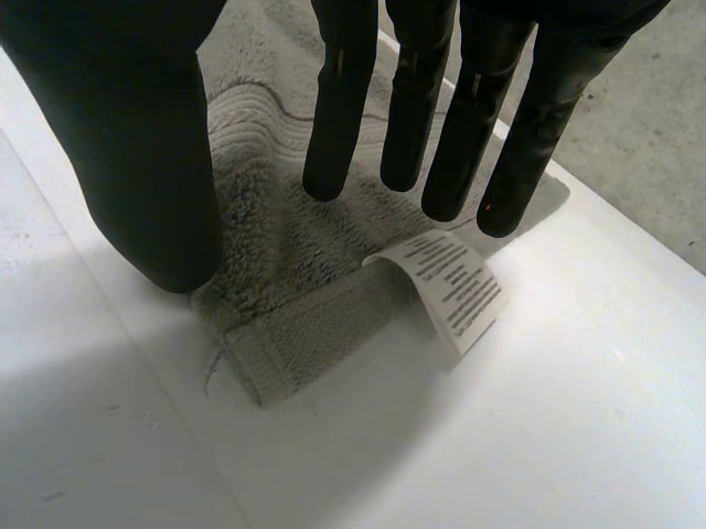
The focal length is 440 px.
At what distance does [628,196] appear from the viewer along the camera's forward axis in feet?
1.605

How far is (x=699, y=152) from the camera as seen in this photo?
44.3 centimetres

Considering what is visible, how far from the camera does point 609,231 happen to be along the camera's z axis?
0.417 meters

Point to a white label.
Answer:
(453, 290)

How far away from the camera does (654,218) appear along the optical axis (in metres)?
0.477

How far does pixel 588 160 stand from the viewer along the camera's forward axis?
0.506 meters
